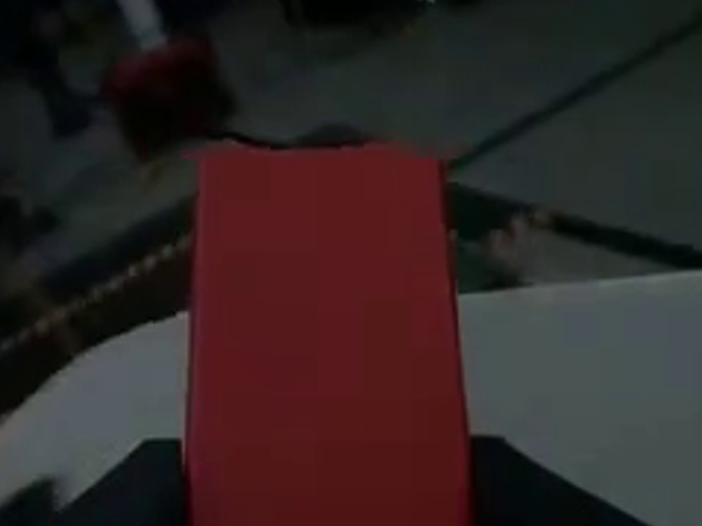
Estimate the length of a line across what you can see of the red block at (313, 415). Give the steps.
Real size ≈ 2.8 cm
Opposite edges: (189, 415), (465, 415)
Apparent size = 465 - 189 = 276 px
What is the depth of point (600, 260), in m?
1.99
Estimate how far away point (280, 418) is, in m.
0.10
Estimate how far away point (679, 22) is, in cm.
290.6
